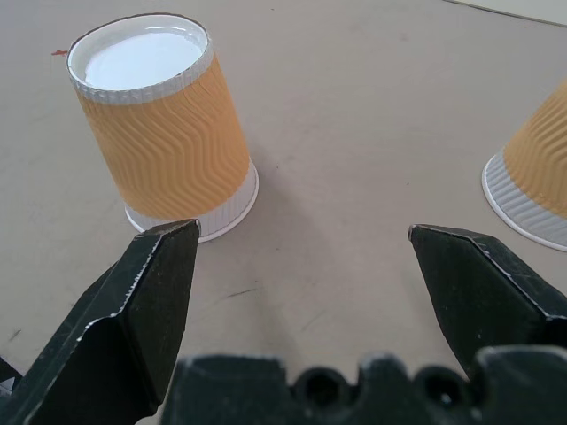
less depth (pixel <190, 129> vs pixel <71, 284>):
pixel <190, 129>
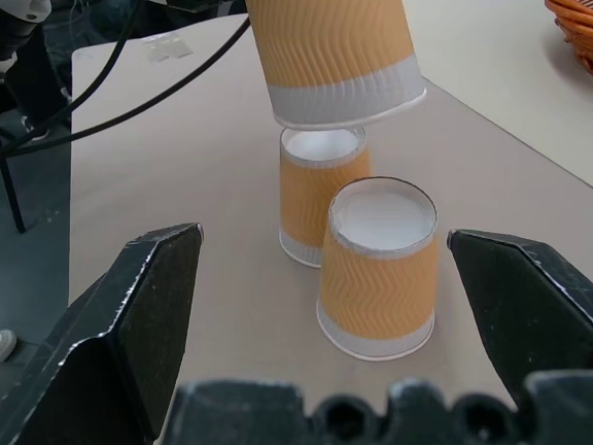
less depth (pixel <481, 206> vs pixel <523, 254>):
pixel <523, 254>
